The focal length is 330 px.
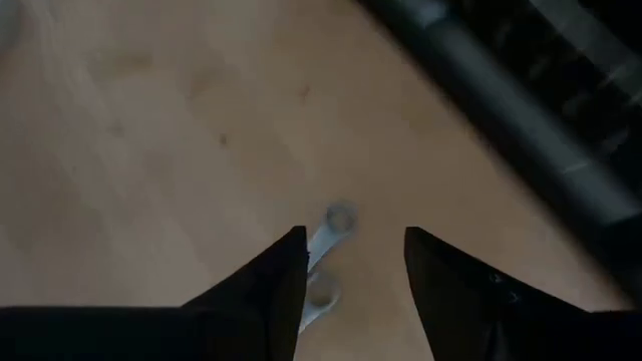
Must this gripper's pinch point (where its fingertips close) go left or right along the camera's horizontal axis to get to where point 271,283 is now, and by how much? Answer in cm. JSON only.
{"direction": "left", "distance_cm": 2.1}

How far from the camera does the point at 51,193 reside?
20.5cm

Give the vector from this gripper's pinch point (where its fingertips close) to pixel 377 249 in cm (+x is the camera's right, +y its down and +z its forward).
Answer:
(2.6, 2.5, 10.6)

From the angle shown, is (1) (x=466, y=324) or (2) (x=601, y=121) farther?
(2) (x=601, y=121)

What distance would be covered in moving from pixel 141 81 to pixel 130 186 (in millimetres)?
80

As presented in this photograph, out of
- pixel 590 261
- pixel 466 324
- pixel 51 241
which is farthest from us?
pixel 590 261

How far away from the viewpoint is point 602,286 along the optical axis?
0.733ft

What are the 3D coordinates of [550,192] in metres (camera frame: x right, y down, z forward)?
(0.164, 0.007, 0.233)

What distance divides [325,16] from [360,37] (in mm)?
35

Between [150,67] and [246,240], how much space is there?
149 millimetres

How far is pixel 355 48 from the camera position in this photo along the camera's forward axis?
0.266 metres

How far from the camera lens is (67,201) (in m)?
0.205

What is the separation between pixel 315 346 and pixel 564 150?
21.4 centimetres

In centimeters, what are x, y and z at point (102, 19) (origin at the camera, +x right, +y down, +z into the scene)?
(-17.1, -12.7, 25.0)

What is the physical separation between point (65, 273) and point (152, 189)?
2.68 inches

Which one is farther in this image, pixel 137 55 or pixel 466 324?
pixel 137 55

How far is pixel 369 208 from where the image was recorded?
8.83 inches

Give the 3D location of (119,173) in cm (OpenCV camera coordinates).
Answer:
(-13.4, -0.6, 21.4)

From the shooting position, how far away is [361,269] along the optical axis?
21.0 cm

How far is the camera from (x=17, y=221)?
0.650 ft

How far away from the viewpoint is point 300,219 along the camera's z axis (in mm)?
217

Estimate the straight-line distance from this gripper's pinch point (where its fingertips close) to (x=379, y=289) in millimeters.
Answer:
113

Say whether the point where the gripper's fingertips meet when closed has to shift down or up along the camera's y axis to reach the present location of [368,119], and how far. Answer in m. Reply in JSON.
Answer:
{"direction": "up", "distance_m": 0.066}

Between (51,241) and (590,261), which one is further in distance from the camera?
(590,261)

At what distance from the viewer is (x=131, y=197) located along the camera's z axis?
0.688 feet

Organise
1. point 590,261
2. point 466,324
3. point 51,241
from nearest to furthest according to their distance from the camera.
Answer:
point 466,324 < point 51,241 < point 590,261

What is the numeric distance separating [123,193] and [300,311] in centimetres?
17.3
